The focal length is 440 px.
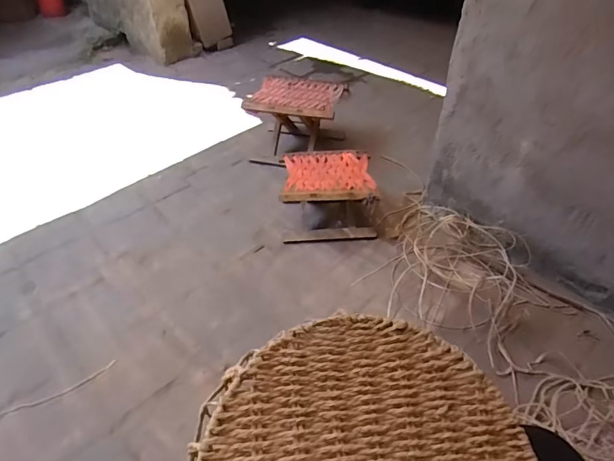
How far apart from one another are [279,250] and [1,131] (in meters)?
1.713

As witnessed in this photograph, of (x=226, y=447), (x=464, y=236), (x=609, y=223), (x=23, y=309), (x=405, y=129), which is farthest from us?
(x=405, y=129)

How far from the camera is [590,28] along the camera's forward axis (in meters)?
0.879

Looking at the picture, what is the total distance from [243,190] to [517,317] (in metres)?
0.925

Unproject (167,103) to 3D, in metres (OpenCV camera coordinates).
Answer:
(-0.713, -0.645, 2.257)

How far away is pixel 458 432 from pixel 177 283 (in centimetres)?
101.6

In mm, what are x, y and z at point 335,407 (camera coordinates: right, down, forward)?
(24, 148, 371)

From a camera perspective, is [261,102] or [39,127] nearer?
[261,102]

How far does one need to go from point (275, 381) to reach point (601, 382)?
981 mm

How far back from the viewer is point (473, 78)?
112.9cm

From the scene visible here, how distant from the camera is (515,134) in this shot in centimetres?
112.2

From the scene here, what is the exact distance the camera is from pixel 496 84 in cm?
108.9

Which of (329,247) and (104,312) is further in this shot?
(329,247)

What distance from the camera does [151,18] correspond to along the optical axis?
2.291 metres

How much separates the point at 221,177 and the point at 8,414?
3.069 ft

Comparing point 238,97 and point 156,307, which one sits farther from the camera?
point 238,97

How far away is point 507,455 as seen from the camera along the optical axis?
38.0 cm

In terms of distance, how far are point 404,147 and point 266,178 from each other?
0.634 m

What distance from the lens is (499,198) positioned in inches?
49.59

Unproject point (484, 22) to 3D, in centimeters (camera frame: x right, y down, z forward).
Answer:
(41.5, -48.6, 103.3)

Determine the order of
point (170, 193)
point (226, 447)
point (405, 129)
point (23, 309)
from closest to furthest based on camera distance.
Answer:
point (226, 447), point (23, 309), point (170, 193), point (405, 129)

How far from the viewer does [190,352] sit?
1.056 metres

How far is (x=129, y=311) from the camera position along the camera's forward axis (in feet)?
3.887
